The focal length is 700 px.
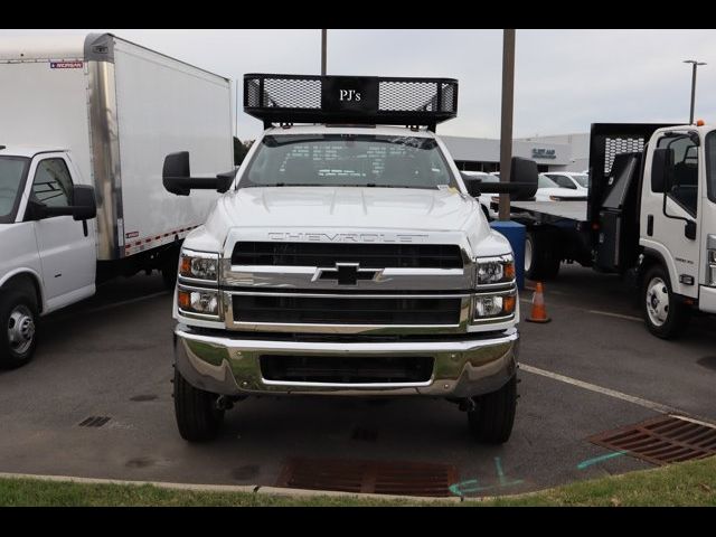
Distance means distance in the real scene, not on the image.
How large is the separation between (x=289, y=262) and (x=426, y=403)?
2.19 m

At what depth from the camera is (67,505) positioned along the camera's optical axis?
3545mm

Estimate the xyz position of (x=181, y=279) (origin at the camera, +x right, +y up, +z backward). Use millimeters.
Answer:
(-1029, -62, -4105)

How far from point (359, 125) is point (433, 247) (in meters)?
2.90

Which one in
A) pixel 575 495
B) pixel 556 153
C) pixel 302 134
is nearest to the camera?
pixel 575 495

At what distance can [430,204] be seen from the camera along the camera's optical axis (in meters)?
4.68

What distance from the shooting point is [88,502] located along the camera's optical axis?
3.56 metres

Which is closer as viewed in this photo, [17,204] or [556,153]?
[17,204]

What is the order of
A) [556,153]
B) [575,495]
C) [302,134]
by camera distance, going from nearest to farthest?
[575,495] → [302,134] → [556,153]

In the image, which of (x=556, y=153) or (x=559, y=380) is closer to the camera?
(x=559, y=380)

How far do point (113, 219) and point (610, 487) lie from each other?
5980 mm

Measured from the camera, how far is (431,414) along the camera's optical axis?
5379 mm

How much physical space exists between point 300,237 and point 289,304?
39 centimetres

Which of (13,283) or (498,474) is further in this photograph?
(13,283)

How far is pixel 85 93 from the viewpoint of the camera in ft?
24.9

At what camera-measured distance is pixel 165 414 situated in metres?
5.37

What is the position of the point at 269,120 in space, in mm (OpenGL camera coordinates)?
(-868, 1446, -6855)

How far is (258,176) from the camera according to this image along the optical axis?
5473 mm

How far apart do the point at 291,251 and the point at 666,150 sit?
526 centimetres

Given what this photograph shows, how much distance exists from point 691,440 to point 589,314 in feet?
14.8

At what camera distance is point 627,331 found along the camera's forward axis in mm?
8398

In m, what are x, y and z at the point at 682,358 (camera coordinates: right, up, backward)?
(3.33, -0.92, -7.20)

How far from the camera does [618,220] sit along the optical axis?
9.12m
